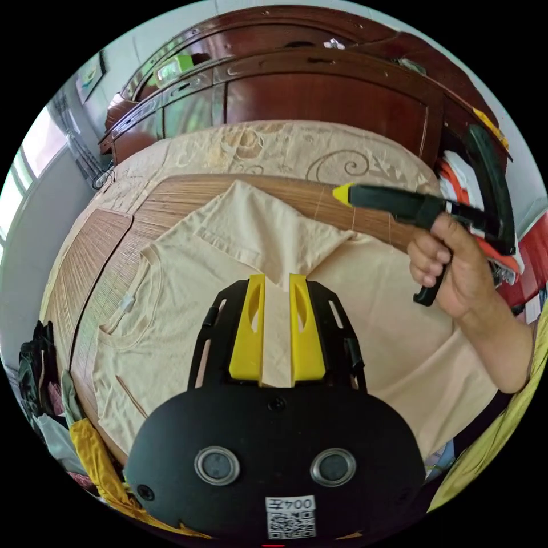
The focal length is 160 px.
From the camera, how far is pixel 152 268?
0.316 meters

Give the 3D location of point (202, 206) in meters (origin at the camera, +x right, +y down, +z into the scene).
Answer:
(-0.200, -0.191, 0.381)

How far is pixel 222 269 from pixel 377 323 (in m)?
0.282

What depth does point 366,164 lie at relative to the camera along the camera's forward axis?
1.093ft

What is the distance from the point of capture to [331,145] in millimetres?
342

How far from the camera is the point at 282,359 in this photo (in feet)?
0.702

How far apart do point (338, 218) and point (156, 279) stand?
1.382 feet

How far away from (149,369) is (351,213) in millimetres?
529

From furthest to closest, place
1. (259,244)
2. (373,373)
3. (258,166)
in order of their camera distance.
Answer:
(258,166) > (259,244) > (373,373)

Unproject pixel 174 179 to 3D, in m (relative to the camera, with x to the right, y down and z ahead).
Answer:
(-0.387, -0.374, 0.470)

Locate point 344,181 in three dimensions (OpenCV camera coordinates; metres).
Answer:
(0.176, -0.250, 0.353)

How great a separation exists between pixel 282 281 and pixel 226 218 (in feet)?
0.667

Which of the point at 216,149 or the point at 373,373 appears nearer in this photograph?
the point at 373,373

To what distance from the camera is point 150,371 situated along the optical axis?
21.7 cm

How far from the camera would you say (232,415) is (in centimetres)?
4.1

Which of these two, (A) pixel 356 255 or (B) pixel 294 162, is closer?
(A) pixel 356 255

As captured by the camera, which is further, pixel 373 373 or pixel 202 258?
pixel 202 258

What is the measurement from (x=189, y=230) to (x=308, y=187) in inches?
12.24

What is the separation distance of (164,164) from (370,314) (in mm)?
913

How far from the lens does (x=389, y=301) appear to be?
0.744ft

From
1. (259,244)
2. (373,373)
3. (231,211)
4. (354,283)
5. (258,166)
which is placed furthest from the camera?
(258,166)

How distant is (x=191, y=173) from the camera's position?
0.464 metres

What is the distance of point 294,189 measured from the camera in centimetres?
36.4
